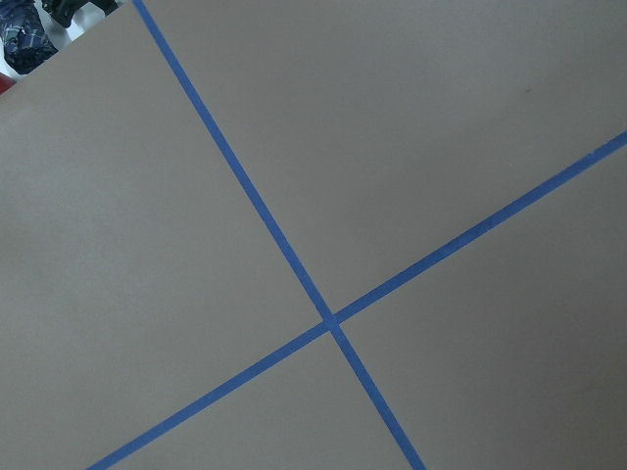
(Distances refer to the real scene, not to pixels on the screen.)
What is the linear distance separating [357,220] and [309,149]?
82 mm

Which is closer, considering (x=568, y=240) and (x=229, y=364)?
(x=568, y=240)

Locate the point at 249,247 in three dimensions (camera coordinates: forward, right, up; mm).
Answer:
(430, -61, -9)

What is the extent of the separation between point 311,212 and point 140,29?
0.268 m

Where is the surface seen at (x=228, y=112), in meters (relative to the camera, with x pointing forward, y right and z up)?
(0.448, -0.084, 0.124)

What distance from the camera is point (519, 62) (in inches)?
15.99

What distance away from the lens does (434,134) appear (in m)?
0.412

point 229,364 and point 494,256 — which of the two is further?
point 229,364

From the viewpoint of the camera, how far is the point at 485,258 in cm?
39.4

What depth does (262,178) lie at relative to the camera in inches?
17.15

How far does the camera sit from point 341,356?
0.405 meters

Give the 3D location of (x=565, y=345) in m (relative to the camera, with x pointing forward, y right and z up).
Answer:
(0.376, 0.208, -0.089)

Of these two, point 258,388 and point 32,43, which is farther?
point 32,43

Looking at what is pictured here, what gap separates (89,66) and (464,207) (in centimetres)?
40.9

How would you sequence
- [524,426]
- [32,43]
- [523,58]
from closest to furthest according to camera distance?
[524,426] < [523,58] < [32,43]

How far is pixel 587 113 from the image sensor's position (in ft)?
1.287

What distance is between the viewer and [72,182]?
0.470 metres

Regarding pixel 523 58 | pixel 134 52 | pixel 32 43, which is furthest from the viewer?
pixel 32 43

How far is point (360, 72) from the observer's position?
1.411ft

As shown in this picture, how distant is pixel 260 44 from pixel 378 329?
0.297 metres

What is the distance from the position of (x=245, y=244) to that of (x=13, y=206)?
26.0cm

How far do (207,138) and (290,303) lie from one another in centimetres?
18.1

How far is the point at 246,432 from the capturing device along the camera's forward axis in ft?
1.353
